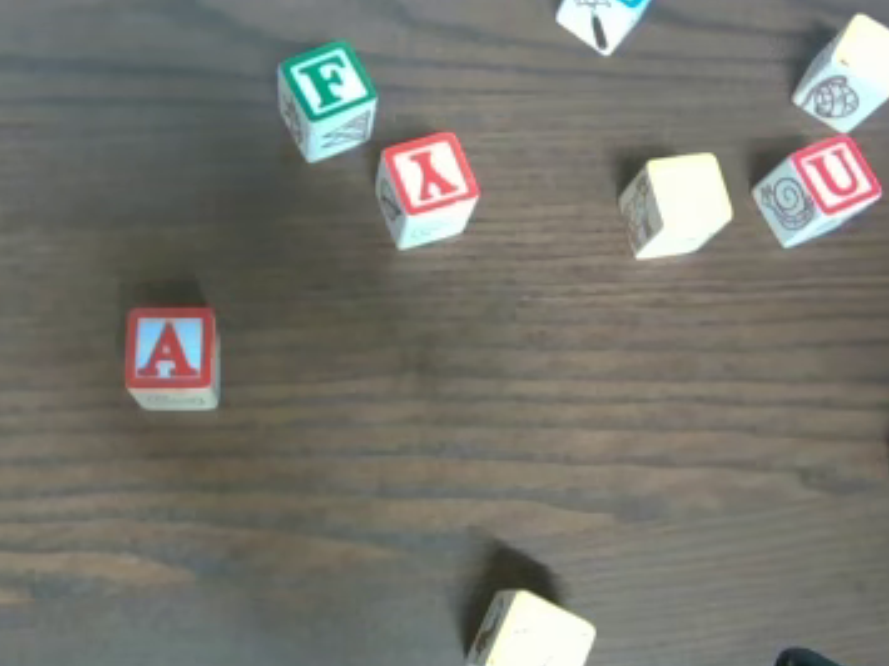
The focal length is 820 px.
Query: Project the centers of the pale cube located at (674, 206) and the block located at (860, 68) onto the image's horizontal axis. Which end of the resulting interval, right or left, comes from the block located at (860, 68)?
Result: right
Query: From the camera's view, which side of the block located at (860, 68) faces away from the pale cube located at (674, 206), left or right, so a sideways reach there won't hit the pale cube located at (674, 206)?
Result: right
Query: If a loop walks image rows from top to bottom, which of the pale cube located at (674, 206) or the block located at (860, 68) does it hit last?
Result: the pale cube
